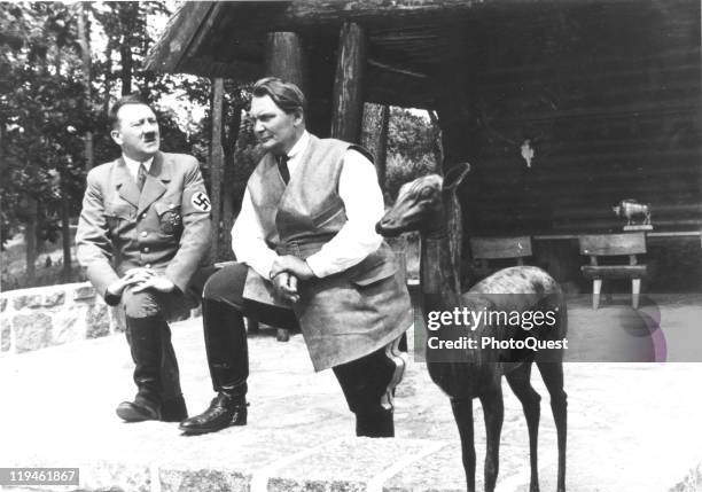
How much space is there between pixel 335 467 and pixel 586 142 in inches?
252

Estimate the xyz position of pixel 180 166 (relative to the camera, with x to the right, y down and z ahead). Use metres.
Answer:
(-0.63, -0.29, 3.69)

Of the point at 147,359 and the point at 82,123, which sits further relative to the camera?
the point at 82,123

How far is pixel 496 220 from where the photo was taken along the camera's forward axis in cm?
920

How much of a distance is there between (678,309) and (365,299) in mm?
4485

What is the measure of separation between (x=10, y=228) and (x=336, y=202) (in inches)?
200

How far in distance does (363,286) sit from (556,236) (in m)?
5.57

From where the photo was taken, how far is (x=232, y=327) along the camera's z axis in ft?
10.9

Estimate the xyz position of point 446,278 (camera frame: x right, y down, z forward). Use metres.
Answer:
(0.25, 0.08, 2.61)

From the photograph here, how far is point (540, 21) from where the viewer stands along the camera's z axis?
6012 mm

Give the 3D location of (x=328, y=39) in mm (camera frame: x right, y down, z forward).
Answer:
(-136, -1253, 6059)

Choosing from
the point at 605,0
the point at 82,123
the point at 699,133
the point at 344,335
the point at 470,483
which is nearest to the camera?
the point at 470,483

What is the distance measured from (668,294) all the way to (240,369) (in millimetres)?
5556

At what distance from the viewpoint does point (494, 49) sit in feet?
28.5

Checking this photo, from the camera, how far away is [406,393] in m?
4.82

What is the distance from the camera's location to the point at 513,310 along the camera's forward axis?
8.73 ft

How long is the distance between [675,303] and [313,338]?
4933mm

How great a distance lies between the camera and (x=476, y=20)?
5230 millimetres

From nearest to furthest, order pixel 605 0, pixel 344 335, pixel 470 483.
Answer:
pixel 470 483
pixel 344 335
pixel 605 0

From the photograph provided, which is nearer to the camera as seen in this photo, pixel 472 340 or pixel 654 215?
pixel 472 340

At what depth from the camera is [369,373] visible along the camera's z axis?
3.24 meters

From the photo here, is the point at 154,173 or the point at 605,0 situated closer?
the point at 154,173

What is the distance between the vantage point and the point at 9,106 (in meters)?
6.21
